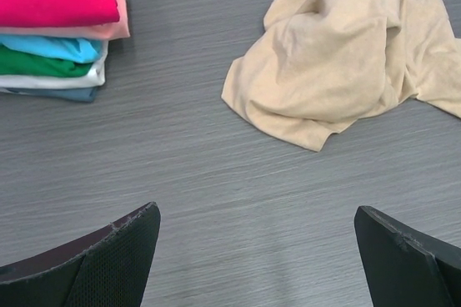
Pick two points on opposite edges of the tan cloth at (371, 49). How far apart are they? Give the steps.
Real size ≈ 35.4 cm
Edge pixels: (229, 73), (453, 36)
Size in the image = √((453 − 229)² + (73 − 36)²) = 227 px
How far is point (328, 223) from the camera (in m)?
0.401
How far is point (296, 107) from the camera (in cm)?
42.6
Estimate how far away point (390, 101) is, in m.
0.455
